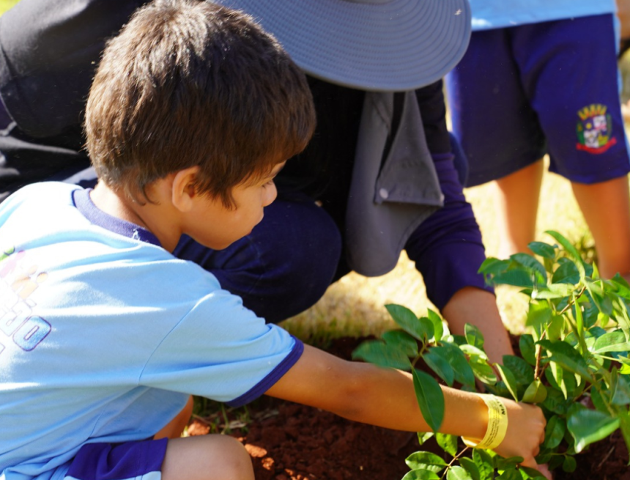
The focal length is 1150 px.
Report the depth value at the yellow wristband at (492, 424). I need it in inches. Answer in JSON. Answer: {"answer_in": 43.9}
